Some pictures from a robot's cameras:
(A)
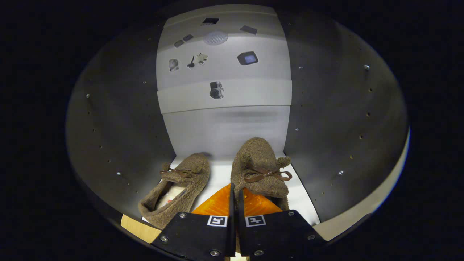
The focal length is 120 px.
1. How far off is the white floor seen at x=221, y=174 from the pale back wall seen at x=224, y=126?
about 132 mm
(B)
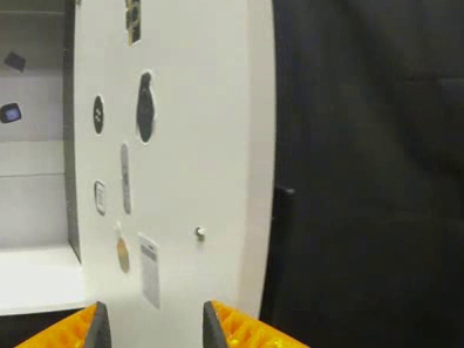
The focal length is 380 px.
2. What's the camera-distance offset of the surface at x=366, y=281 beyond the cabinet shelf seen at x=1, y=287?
about 443 mm
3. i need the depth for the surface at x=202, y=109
about 173 mm
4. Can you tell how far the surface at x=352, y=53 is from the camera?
about 937 mm
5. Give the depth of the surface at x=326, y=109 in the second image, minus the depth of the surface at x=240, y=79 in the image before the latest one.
780 mm
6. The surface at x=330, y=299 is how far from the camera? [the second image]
about 1009 mm
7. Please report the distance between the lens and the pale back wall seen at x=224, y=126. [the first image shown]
about 291 mm
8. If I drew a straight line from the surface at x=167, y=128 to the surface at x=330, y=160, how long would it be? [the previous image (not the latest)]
about 370 mm
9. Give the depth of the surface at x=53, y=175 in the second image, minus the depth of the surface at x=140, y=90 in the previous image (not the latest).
509 mm
